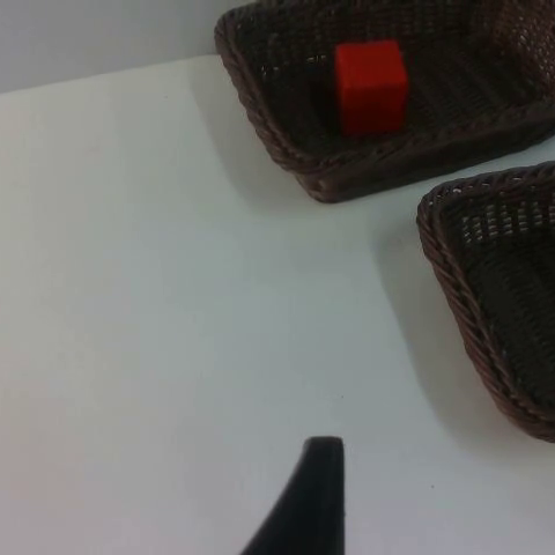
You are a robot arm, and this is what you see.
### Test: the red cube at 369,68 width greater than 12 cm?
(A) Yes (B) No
(B) No

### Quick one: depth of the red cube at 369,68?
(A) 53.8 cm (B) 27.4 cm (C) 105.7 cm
(A) 53.8 cm

